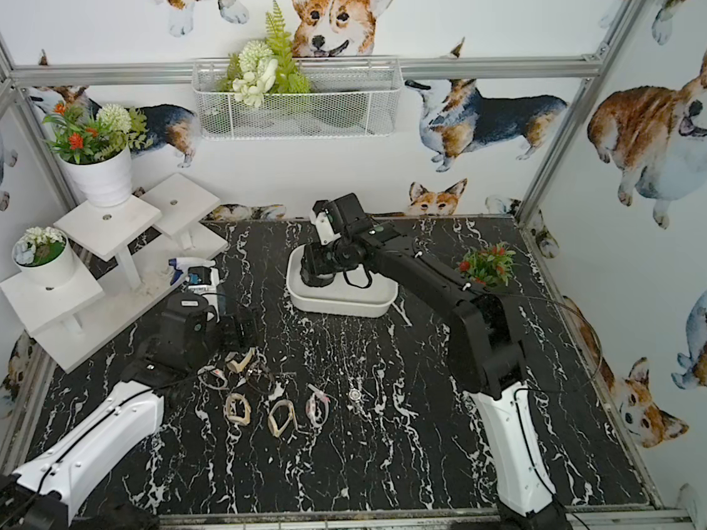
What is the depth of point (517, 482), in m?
0.647
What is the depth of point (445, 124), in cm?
108.1
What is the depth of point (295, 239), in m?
1.206
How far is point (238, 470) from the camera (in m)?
0.845
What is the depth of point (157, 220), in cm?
94.3
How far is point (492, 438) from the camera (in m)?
0.657
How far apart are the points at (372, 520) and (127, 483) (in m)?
0.431
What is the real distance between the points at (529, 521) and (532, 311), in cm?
52.9
